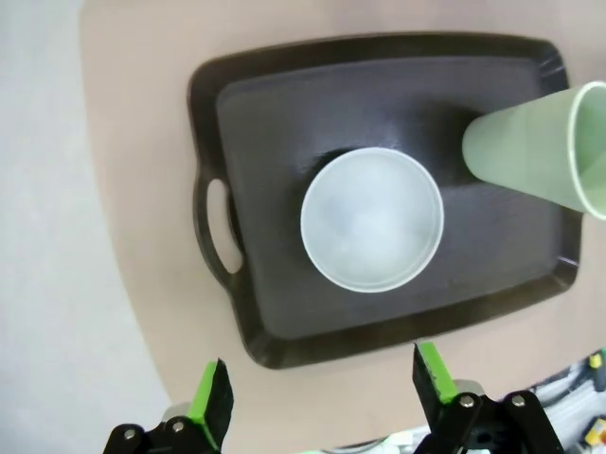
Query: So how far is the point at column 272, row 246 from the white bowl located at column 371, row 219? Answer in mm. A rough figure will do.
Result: 93 millimeters.
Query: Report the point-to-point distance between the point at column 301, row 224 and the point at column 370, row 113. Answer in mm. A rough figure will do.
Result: 119 millimeters.
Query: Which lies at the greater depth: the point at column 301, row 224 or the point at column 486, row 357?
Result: The point at column 486, row 357.
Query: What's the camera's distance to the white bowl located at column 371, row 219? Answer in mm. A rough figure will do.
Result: 302 millimeters.
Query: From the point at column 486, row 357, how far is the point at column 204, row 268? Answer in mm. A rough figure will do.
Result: 363 millimeters.
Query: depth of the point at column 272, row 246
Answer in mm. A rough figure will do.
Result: 311 millimeters.
